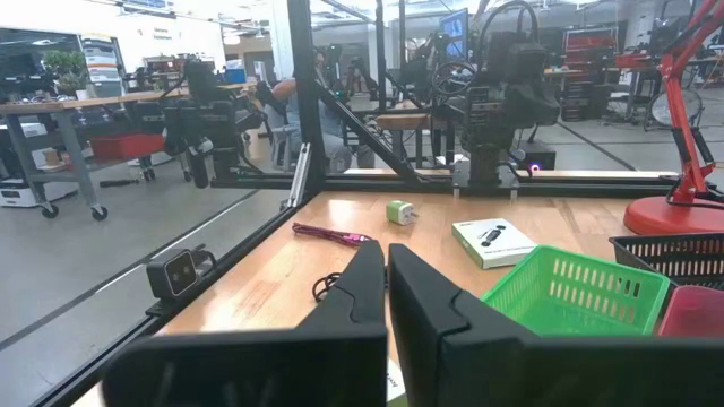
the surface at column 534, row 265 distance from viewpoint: 38.1 centimeters
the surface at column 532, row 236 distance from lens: 54.6 centimeters
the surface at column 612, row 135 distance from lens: 417.6 centimeters
